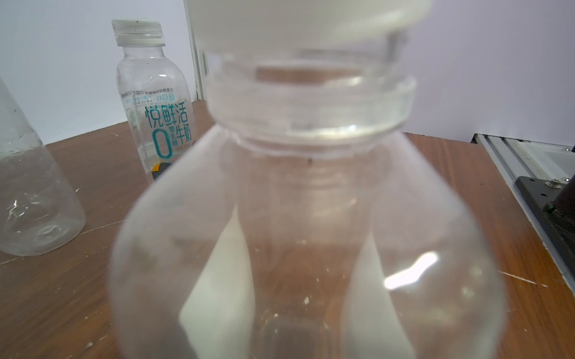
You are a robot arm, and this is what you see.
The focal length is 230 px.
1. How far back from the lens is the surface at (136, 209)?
approx. 24.0 cm
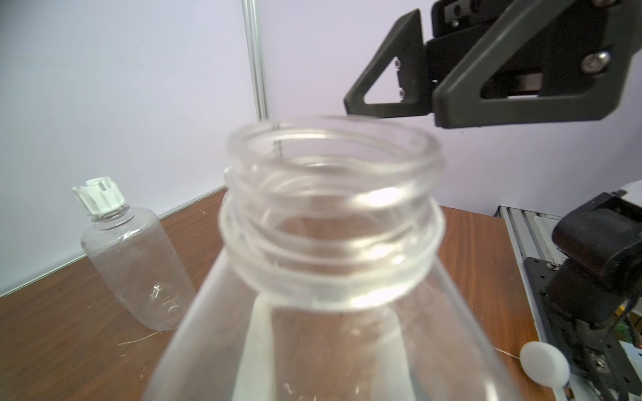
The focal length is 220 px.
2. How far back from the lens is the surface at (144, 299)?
approx. 26.8 cm
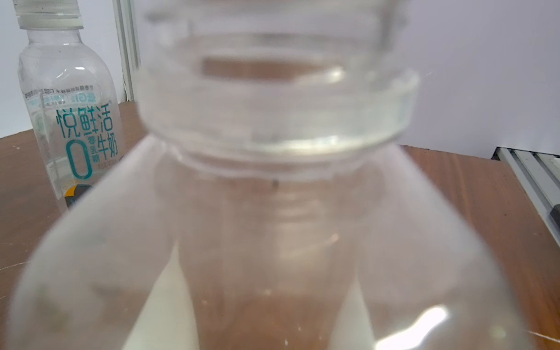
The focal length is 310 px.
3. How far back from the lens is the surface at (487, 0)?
approx. 48.8 cm
